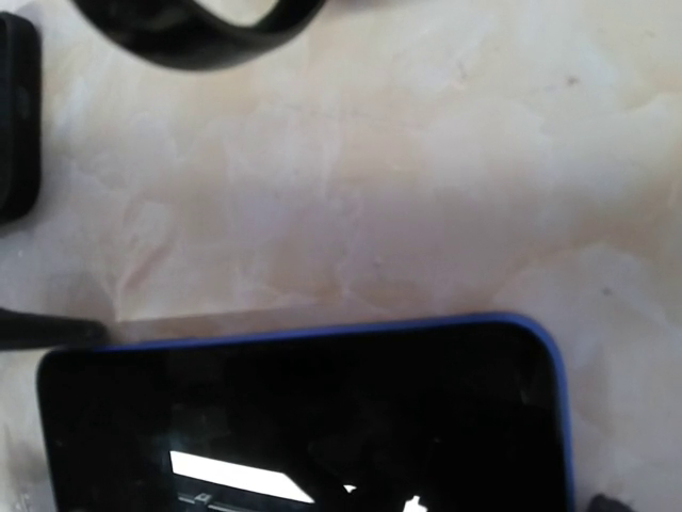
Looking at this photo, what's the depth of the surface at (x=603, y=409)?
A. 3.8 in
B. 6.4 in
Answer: A
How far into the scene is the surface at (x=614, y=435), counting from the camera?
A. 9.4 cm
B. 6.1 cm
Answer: A
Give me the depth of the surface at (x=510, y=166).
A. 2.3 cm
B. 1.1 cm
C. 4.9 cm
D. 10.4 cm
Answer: D
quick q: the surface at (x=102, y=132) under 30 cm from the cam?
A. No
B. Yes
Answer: B
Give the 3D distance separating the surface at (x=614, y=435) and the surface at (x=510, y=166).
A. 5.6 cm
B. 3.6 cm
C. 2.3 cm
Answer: A
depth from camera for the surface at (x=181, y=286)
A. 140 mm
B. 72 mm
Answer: A
